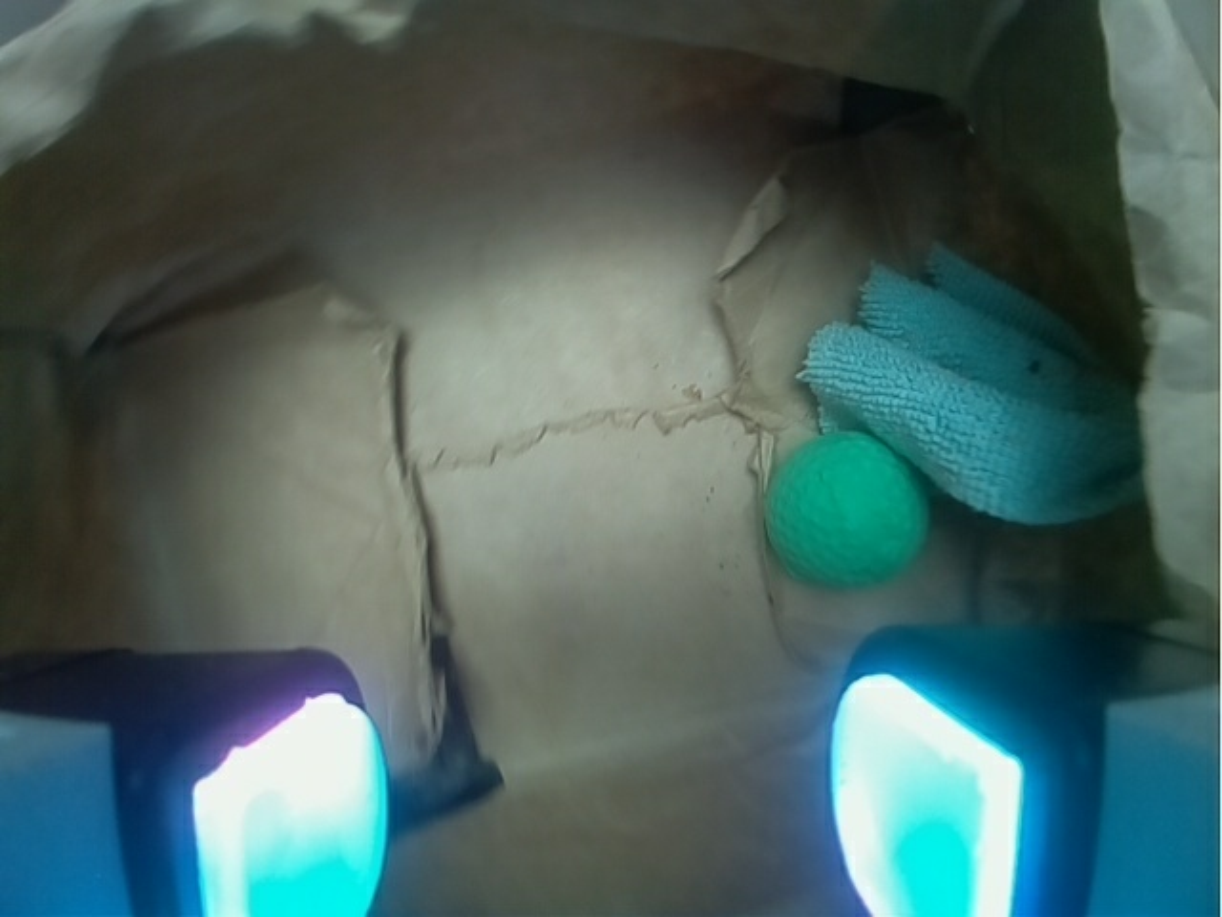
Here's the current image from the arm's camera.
Width-wise, the ball comes in at 1.5 in.
